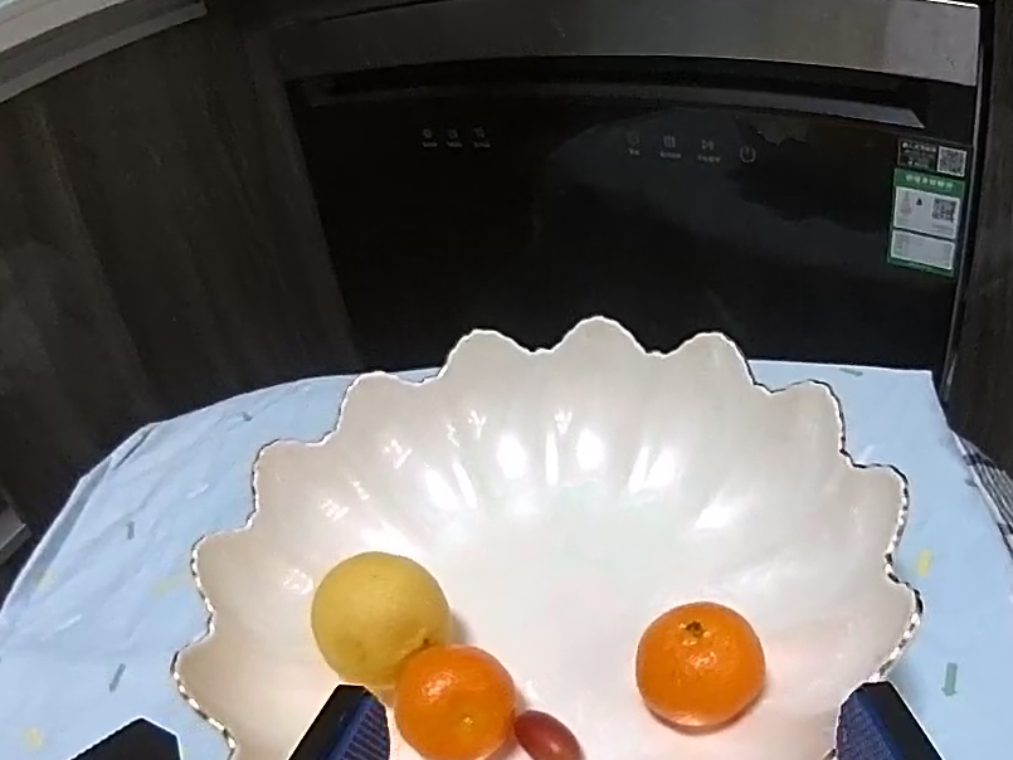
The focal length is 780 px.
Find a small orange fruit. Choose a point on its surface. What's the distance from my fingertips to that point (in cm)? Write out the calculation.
Where the fingertips would meet: pixel (618, 704), depth ~ 12.9 cm
Small orange fruit: pixel (701, 668), depth ~ 26.7 cm
Ahead = object depth - fingertip depth = 26.7 - 12.9 = 13.8 cm
Right of the fingertips ~ 3.0 cm
Down from the fingertips ~ 2.6 cm
Distance = sqrt(ahead**2 + right**2 + down**2) = sqrt(13.8**2 + 3.0**2 + 2.6**2) = 14.4 cm
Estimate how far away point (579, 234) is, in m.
0.574
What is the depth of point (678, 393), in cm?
37.2
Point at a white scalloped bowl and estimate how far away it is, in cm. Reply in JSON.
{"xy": [583, 487], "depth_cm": 38.1}
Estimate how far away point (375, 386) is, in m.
0.374
